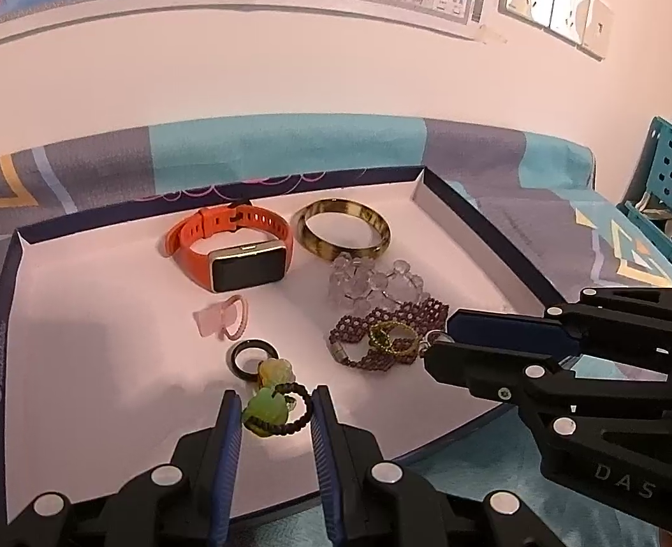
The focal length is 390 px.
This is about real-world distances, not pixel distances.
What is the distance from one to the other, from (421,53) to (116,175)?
0.957 feet

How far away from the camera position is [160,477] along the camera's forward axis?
0.070 m

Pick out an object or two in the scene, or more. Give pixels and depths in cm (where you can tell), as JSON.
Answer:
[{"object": "white tray", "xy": [59, 399], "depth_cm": 13.7}, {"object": "amber bangle", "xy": [343, 226]}, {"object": "orange watch", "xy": [234, 255], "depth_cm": 19.4}, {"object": "black ring", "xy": [250, 357]}]

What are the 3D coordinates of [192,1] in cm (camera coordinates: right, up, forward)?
(-9.3, 20.0, 22.1)

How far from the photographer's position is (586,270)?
0.988ft

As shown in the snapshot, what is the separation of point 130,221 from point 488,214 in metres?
0.281

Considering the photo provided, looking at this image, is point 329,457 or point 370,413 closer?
point 329,457

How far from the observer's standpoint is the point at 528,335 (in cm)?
14.8

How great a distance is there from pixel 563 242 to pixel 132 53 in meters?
0.396

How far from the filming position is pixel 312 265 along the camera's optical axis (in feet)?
0.770

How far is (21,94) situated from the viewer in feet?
0.647

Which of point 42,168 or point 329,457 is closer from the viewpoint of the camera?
point 329,457

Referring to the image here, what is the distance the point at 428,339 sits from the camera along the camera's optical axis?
0.668ft

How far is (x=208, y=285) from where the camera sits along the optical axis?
0.656ft

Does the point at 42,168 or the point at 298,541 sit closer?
the point at 298,541

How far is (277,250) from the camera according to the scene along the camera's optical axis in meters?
0.205

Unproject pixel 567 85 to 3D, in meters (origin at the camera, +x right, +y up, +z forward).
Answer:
(0.332, 0.261, 0.431)

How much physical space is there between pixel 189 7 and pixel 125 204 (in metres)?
0.156
